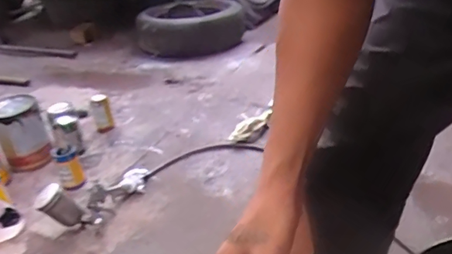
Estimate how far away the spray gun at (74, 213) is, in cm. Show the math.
Edge pixels: (33, 206), (144, 186)
Physical span ≈ 31.7 cm
Span in pixels = √((144 - 33)² + (206 - 186)²) = 113 px
Focal length ≈ 450 px
Distance from the camera = focal length · physical span / span in pixels = 450 · 31.7 / 113 = 126.2 cm
